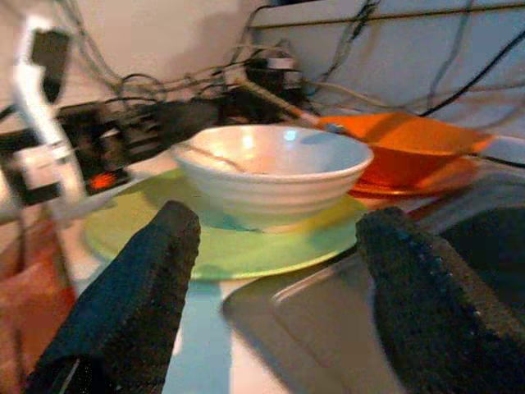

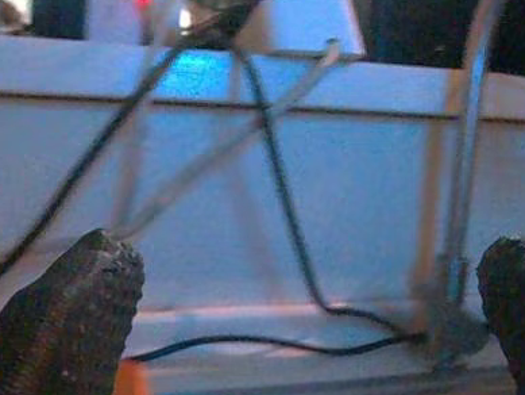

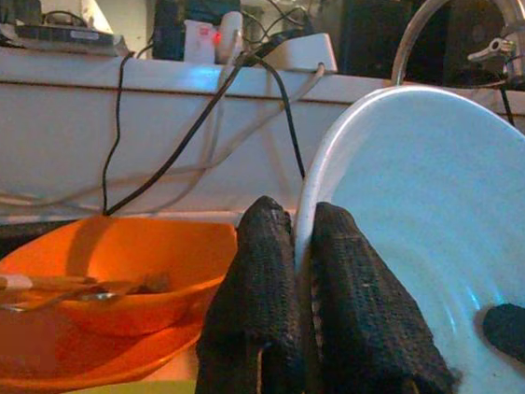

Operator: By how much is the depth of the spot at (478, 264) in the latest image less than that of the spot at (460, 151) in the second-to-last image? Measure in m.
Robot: 0.273 meters
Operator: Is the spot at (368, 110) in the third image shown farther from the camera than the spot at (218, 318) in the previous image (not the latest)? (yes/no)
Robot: No
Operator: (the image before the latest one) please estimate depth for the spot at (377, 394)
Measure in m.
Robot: Around 0.401 meters
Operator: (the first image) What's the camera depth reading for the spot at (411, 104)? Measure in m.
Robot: Around 0.529 meters
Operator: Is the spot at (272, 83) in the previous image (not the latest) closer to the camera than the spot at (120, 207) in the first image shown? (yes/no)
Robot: No
